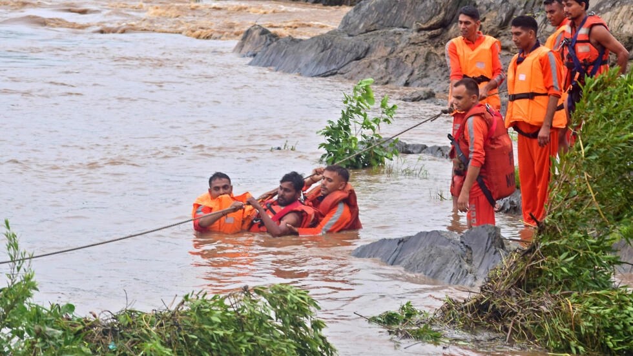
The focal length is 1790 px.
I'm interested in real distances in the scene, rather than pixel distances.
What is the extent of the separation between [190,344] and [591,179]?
115 inches

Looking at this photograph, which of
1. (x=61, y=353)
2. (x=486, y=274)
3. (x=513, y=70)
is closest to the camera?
(x=61, y=353)

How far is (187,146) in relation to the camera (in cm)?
2903

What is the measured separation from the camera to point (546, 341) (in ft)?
33.0

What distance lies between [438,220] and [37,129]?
49.5ft

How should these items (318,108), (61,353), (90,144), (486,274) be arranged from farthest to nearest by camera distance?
1. (318,108)
2. (90,144)
3. (486,274)
4. (61,353)

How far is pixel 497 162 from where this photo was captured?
1470 centimetres

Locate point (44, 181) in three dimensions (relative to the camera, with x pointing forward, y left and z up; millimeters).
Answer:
(23437, 3565, -42)

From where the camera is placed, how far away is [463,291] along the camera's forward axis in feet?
42.0

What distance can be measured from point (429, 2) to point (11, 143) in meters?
19.1

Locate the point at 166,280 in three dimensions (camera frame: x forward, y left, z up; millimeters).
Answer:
(14344, 1204, -823)

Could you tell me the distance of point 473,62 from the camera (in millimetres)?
17781

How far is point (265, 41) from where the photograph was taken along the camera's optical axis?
59531 mm

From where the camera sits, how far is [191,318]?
8.37 metres

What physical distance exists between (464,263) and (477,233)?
27cm

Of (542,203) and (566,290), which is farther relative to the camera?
(542,203)

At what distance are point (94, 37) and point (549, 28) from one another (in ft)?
118

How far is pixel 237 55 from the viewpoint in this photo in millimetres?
59031

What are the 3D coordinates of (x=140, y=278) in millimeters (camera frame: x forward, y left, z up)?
(14500, 1426, -811)

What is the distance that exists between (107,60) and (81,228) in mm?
37389

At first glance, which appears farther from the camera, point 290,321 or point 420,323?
point 420,323

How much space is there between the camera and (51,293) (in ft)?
44.0

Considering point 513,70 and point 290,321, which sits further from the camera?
point 513,70
